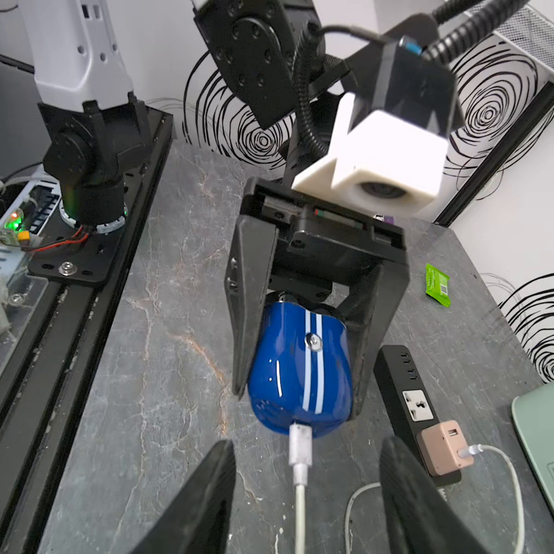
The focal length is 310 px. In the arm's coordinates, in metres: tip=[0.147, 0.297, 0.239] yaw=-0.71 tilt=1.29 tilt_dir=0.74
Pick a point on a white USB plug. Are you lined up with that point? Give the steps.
White USB plug: pixel (300, 445)
Where the gripper would land if lowered vertically: (201, 552)
Offset right in the picture ≈ 0.012 m
Offset up in the picture ≈ 0.015 m
Picture right, in the arm's axes = (cos(yaw), sin(yaw)) = (cos(-0.71), sin(-0.71)) = (0.758, -0.652)
Picture up, in the arm's axes = (-sin(yaw), cos(yaw)) = (0.652, 0.758)
Move = offset right × picture right + offset up × picture up = 0.012 × (0.758, -0.652) + 0.015 × (0.652, 0.758) = (0.019, 0.004) m
Goal = tip + move = (0.147, 0.297) + (0.019, 0.004) = (0.166, 0.301) m
Length of the move = √(0.019² + 0.004²) = 0.019 m
Lined up (within 0.02 m)? 0.019 < 0.02, so yes
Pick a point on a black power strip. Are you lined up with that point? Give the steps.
Black power strip: pixel (402, 384)
Where the gripper would land if lowered vertically: (201, 552)
Offset right in the picture ≈ 0.209 m
Offset up in the picture ≈ 0.161 m
Picture right, in the arm's axes = (cos(yaw), sin(yaw)) = (cos(-0.71), sin(-0.71)) = (0.758, -0.652)
Picture up, in the arm's axes = (-sin(yaw), cos(yaw)) = (0.652, 0.758)
Move = offset right × picture right + offset up × picture up = 0.209 × (0.758, -0.652) + 0.161 × (0.652, 0.758) = (0.263, -0.014) m
Goal = tip + move = (0.147, 0.297) + (0.263, -0.014) = (0.410, 0.283) m
Length of the move = √(0.263² + (-0.014)²) = 0.263 m
Lined up (within 0.02 m)? 0.263 ≥ 0.02, so no
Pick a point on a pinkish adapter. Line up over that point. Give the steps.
Pinkish adapter: pixel (444, 443)
Where the gripper would land if lowered vertically: (201, 552)
Offset right in the picture ≈ 0.214 m
Offset up in the picture ≈ 0.082 m
Picture right, in the arm's axes = (cos(yaw), sin(yaw)) = (cos(-0.71), sin(-0.71)) = (0.758, -0.652)
Picture up, in the arm's axes = (-sin(yaw), cos(yaw)) = (0.652, 0.758)
Move = offset right × picture right + offset up × picture up = 0.214 × (0.758, -0.652) + 0.082 × (0.652, 0.758) = (0.216, -0.077) m
Goal = tip + move = (0.147, 0.297) + (0.216, -0.077) = (0.363, 0.220) m
Length of the move = √(0.216² + (-0.077)²) = 0.229 m
Already lined up (within 0.02 m)? 0.229 ≥ 0.02, so no
